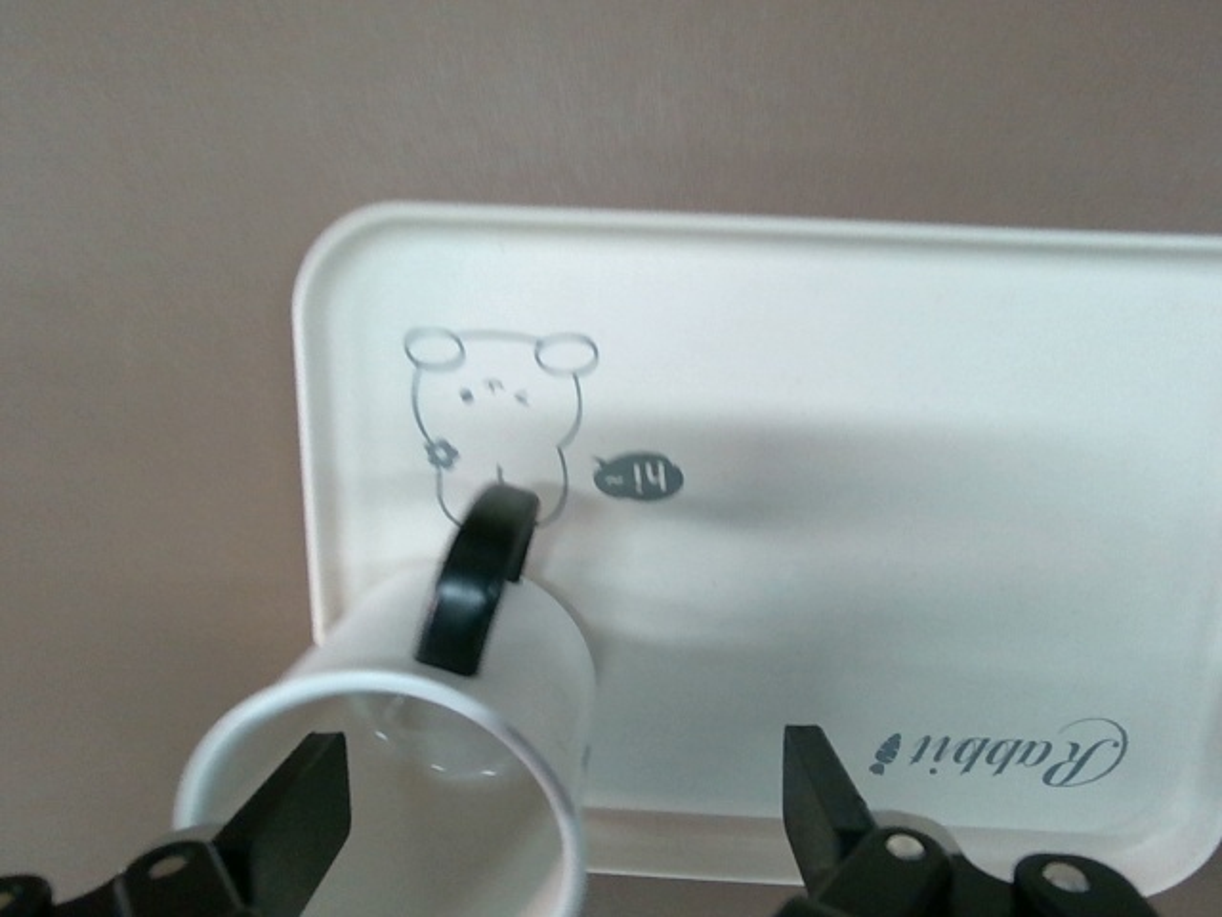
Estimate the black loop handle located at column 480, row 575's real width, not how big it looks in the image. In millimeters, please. 15 mm.
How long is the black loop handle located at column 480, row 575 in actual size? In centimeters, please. 5.1 cm.
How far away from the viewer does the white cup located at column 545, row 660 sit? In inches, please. 7.9 in.
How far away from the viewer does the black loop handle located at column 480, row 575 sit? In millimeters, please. 172 mm.
